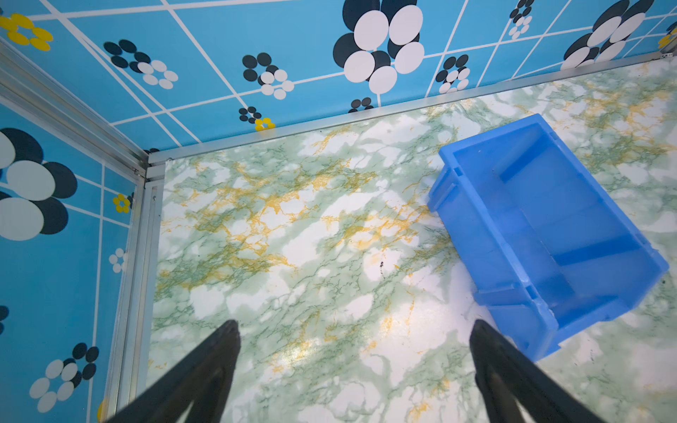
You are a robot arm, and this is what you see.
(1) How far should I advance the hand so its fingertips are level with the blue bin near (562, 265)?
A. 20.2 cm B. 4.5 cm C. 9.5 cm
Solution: A
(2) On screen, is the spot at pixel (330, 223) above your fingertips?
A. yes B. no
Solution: A
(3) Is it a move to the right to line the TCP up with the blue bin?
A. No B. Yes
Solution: B
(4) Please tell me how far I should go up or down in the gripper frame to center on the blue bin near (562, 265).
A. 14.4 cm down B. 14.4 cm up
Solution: A
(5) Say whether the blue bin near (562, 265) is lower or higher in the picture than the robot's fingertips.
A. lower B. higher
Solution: B
